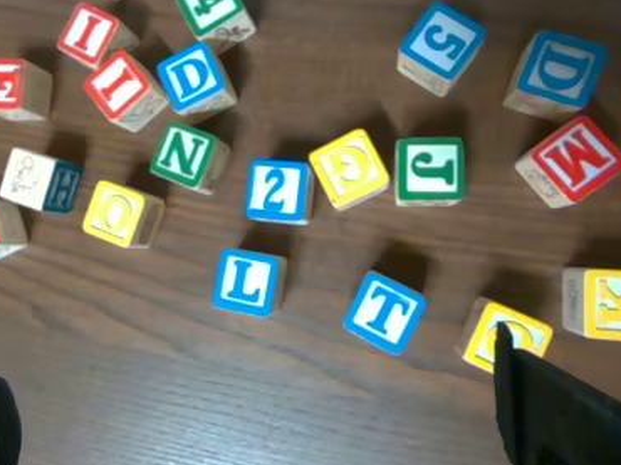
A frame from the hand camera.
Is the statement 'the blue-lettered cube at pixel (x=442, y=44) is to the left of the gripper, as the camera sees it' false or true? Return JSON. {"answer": "false"}
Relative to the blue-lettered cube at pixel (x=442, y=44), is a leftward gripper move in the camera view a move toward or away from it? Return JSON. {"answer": "away from"}
